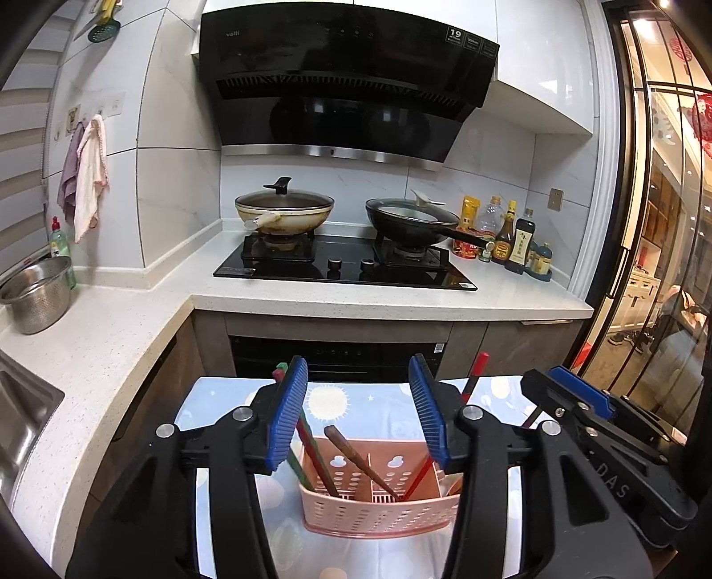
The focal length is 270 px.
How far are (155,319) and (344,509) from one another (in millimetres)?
511

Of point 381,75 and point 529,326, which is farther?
point 529,326

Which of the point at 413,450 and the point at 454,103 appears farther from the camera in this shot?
the point at 454,103

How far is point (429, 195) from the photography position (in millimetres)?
1115

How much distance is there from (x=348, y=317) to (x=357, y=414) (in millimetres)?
274

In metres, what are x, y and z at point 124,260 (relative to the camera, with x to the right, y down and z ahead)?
(-0.603, -0.074, 0.517)

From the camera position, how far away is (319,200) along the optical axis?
2.646 ft

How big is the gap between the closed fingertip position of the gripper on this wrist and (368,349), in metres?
0.591

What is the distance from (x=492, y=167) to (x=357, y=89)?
736mm

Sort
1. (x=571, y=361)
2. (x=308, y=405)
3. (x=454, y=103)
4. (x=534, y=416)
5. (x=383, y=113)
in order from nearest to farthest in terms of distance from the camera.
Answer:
(x=534, y=416)
(x=308, y=405)
(x=454, y=103)
(x=383, y=113)
(x=571, y=361)

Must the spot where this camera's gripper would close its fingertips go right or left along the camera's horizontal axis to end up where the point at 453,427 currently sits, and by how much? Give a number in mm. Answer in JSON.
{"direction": "right", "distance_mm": 32}

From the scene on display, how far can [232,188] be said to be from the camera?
1012 millimetres

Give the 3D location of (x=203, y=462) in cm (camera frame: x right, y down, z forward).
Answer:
(-5.0, 5.7, 6.6)

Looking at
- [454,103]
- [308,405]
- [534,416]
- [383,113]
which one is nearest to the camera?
[534,416]

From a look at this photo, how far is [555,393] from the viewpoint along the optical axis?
0.382ft

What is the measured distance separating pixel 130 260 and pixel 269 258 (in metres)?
0.417

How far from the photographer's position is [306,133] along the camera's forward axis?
874 mm

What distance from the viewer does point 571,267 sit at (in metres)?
0.869

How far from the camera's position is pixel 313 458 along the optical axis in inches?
8.17

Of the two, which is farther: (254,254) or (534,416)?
(254,254)

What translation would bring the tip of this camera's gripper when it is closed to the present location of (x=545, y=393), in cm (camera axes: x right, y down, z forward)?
(10.6, 2.4, -1.1)

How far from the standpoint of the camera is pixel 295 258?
2.633 ft

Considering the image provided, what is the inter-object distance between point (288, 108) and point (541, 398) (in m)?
1.011

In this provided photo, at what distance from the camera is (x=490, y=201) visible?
3.760ft

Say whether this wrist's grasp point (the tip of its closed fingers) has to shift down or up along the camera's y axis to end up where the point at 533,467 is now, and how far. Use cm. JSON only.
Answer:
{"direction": "down", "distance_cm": 2.3}

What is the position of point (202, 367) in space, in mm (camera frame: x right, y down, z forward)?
(-439, 223, 669)

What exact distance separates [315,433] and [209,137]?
3.317 ft
